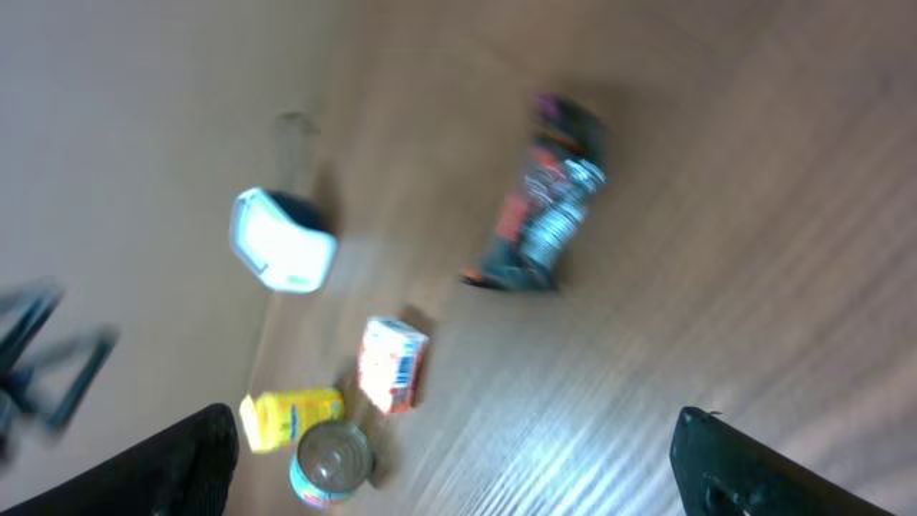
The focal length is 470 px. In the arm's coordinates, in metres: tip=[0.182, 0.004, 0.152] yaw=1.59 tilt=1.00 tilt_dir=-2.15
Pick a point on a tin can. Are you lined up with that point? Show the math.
Tin can: at (333, 459)
Where the gripper would land if lowered straight down: (764, 354)
Offset right in the image ≈ -0.352 m
Offset up in the image ≈ -0.137 m
Image right, in the arm's axes = (cos(yaw), sin(yaw)) = (cos(1.59), sin(1.59)) = (-0.019, 1.000)
Image up, in the arm's axes = (-sin(yaw), cos(yaw)) = (-1.000, -0.019)
Move = offset right × image right + offset up × image up = -0.352 × (-0.019, 1.000) + (-0.137) × (-1.000, -0.019) = (0.144, -0.349) m
New position = tip + move = (0.182, 0.004) + (0.144, -0.349) = (0.326, -0.345) m
Distance to move = √(0.144² + (-0.349)²) = 0.378 m
Lined up (within 0.02 m)? 0.378 ≥ 0.02, so no
